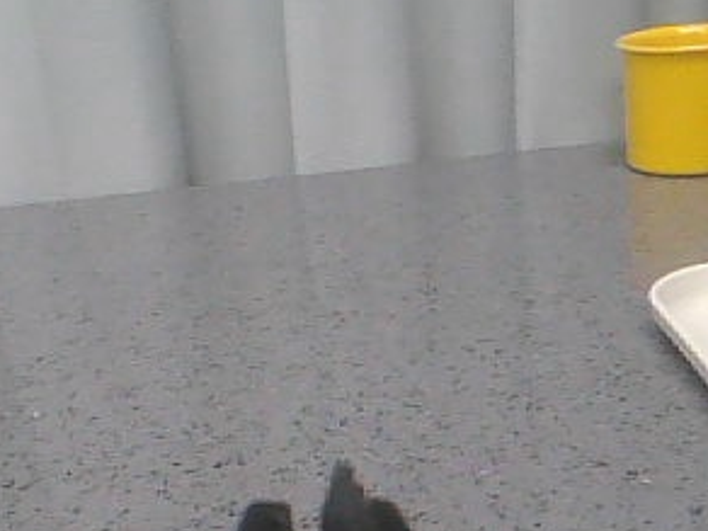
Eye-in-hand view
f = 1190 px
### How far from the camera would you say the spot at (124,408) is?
The depth is 40.9 cm.

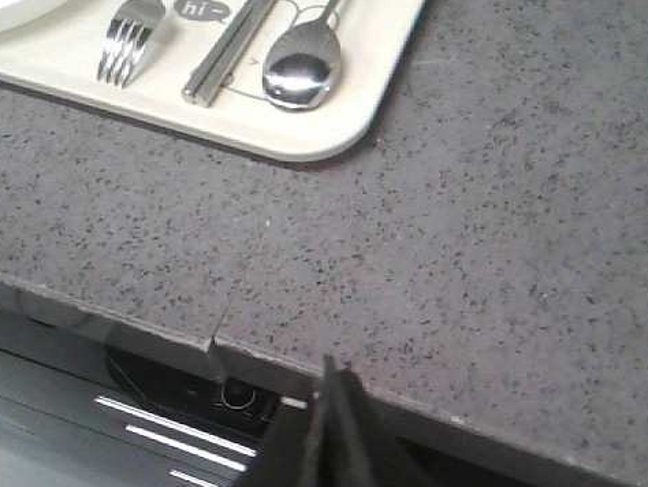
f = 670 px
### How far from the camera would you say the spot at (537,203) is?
The depth is 28.8 cm.

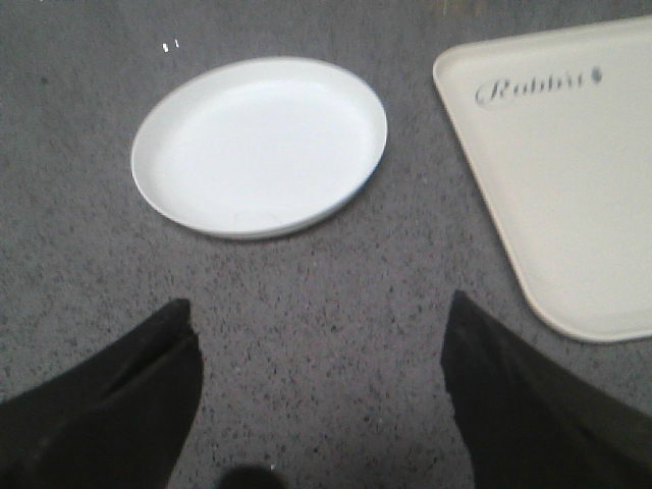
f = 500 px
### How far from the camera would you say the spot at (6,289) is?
The depth is 32.2 cm.

